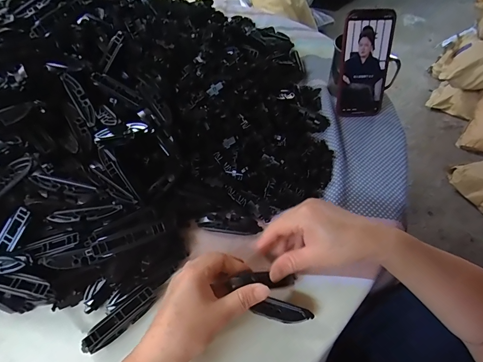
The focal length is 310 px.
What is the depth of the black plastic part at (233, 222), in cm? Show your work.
Edge pixels: (195, 221), (263, 228)
Real span parallel to the image plane ~ 8.5 cm
Apparent span = sqrt((263 - 195)**2 + (228 - 221)**2) = 68 px
Depth = focal length * real span / apparent span = 310 * 8.5 / 68 = 38.8 cm
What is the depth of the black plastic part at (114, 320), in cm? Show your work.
Edge pixels: (83, 351), (154, 290)
Real span parallel to the image plane ~ 9.5 cm
Apparent span = sqrt((154 - 83)**2 + (351 - 290)**2) = 94 px
Depth = focal length * real span / apparent span = 310 * 9.5 / 94 = 31.3 cm
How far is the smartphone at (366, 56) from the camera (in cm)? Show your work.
Edge pixels: (371, 8), (358, 115)
Real span parallel to the image plane ~ 17.3 cm
Apparent span = sqrt((371 - 358)**2 + (115 - 8)**2) = 108 px
Depth = focal length * real span / apparent span = 310 * 17.3 / 108 = 49.7 cm
